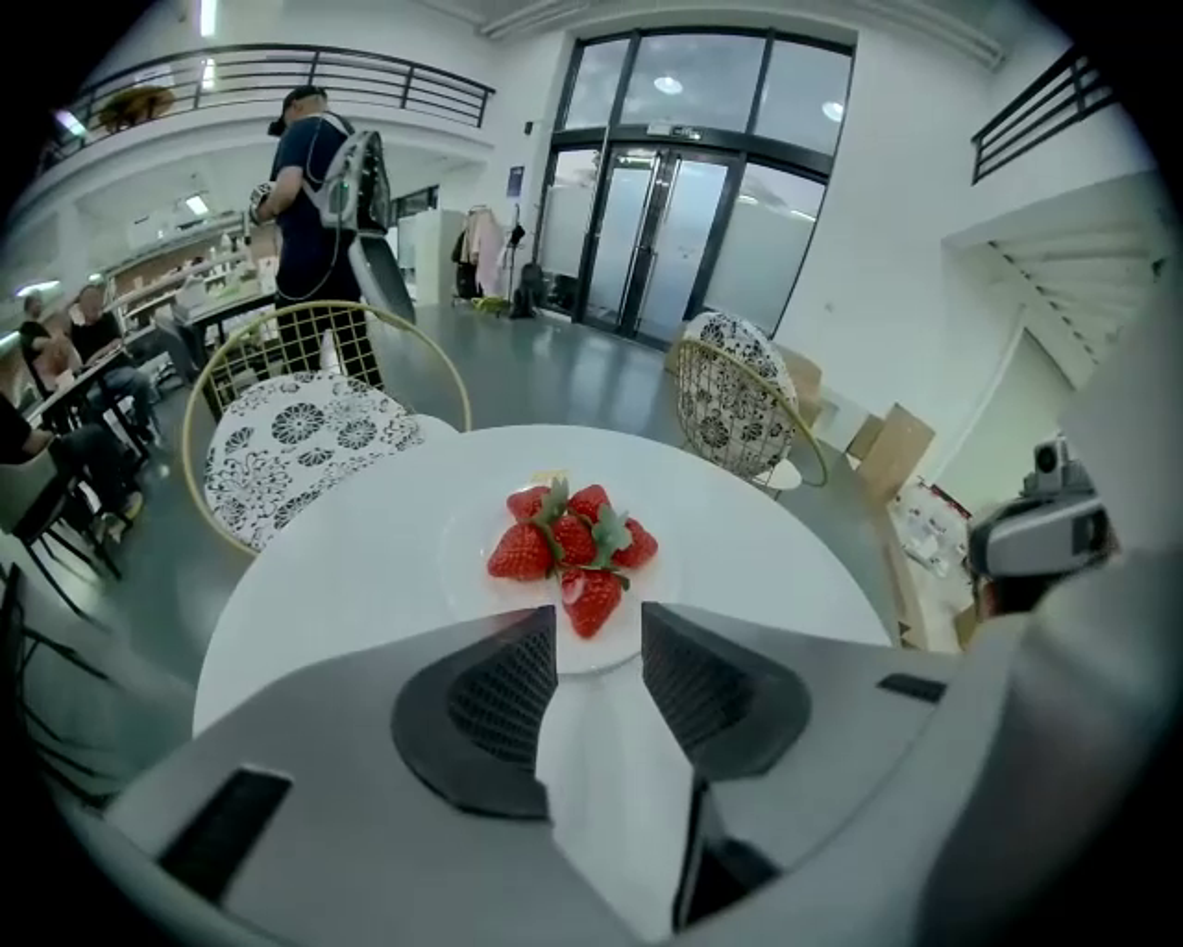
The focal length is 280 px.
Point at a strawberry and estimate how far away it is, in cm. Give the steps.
Position in the image: (524, 557)
Edges: (494, 552), (551, 552)
Size in the image = 551 − 494 = 57 px
Actual size ≈ 3.1 cm
Distance = focal length × actual size / size in the image = 280 × 3.1 / 57 = 15.2 cm
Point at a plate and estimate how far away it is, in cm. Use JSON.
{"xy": [477, 524], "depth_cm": 17.6}
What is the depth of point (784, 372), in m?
0.44
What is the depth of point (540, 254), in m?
3.43
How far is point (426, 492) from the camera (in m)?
0.19
